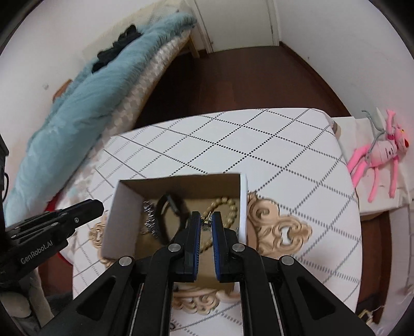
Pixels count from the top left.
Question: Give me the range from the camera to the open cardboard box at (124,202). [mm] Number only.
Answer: 214

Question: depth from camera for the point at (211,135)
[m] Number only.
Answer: 0.287

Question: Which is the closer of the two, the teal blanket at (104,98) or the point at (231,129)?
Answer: point at (231,129)

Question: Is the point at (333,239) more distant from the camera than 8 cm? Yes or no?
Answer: Yes.

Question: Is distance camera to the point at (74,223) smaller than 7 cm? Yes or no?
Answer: No.

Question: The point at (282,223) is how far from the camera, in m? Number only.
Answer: 0.187

